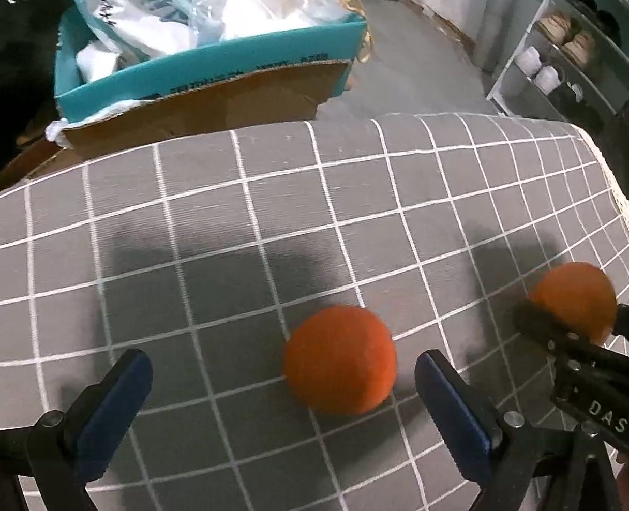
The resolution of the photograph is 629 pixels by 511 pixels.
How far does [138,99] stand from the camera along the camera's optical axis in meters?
0.244

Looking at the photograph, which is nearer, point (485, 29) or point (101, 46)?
point (101, 46)

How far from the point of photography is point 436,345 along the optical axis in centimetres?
15.9

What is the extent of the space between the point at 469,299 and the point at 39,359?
23.3 centimetres

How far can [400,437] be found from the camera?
0.445 ft

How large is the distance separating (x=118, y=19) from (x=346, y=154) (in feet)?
1.004

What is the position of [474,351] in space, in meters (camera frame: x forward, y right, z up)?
(0.161, 0.094, -0.054)

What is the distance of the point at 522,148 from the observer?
21.0cm

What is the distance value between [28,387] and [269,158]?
0.553ft

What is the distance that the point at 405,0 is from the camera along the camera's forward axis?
48.37 inches

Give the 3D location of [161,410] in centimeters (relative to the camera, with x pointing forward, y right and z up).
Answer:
(11.5, -6.6, -6.8)

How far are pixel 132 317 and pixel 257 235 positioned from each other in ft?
0.238

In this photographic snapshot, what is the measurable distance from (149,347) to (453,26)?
173.0cm

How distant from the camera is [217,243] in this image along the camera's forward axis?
0.481 feet

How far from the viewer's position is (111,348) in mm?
118

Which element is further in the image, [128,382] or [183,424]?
[183,424]

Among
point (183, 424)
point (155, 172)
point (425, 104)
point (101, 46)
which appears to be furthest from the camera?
point (425, 104)

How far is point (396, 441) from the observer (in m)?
0.134

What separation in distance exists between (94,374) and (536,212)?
1.010ft

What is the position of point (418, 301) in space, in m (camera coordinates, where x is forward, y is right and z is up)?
(0.165, 0.057, -0.025)

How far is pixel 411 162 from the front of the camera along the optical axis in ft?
0.591

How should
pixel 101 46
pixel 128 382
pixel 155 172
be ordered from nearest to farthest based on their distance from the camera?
pixel 128 382 < pixel 155 172 < pixel 101 46

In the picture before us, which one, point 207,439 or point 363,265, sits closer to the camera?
point 207,439
